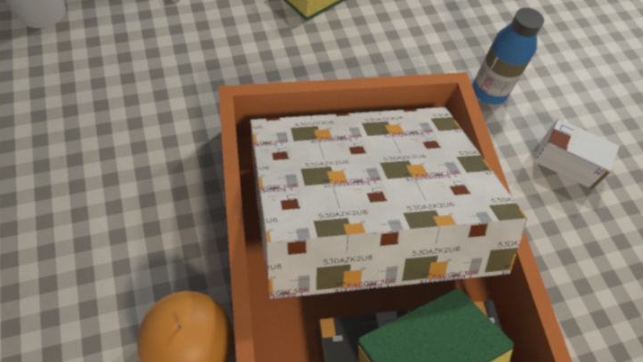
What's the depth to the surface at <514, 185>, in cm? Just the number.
60
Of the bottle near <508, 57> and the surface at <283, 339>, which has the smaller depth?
surface at <283, 339>
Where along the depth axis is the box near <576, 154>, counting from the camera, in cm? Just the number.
58
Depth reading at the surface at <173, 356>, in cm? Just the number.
41
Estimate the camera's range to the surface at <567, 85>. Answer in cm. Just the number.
69
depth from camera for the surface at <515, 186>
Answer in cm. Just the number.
60
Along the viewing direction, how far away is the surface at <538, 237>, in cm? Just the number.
57
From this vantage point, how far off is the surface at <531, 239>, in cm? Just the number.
57
